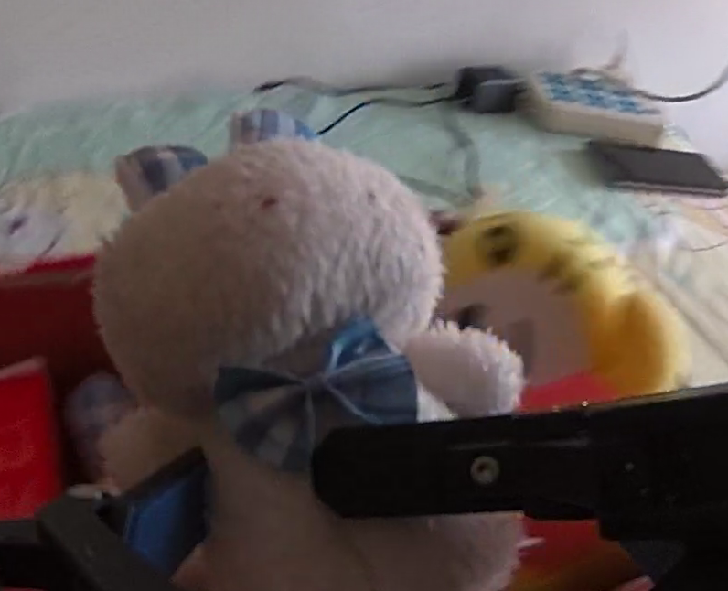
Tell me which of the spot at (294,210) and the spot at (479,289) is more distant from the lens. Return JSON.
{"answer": "spot at (479,289)"}
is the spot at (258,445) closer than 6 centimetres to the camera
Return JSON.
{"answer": false}
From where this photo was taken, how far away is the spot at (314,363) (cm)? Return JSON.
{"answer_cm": 12.4}
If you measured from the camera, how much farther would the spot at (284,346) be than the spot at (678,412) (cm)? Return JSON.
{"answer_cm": 4.3}
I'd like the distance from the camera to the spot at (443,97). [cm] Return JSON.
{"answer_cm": 72.3}
